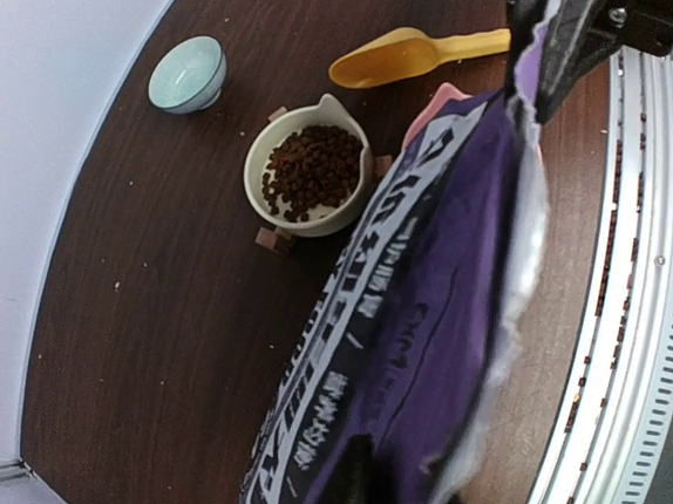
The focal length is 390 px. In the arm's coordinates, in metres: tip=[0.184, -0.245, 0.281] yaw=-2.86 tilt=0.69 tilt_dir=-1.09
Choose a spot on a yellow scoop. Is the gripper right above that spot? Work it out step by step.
Yellow scoop: at (402, 54)
Where the gripper would land: (435, 376)
Offset right in the image ≈ -0.022 m
Offset up in the image ≈ 0.327 m
Image right, in the arm's axes = (cos(yaw), sin(yaw)) = (cos(-2.86), sin(-2.86)) = (-0.961, -0.278)
Image up, in the arm's axes = (-sin(yaw), cos(yaw)) = (0.278, -0.961)
Move = offset right · image right + offset up · image up = -0.022 · (-0.961, -0.278) + 0.327 · (0.278, -0.961) = (0.112, -0.308) m
Target = tip + move = (0.184, -0.245) + (0.112, -0.308) = (0.296, -0.553) m
Length of the move = √(0.112² + (-0.308)²) = 0.328 m
Lined up (within 0.02 m)? 0.328 ≥ 0.02, so no
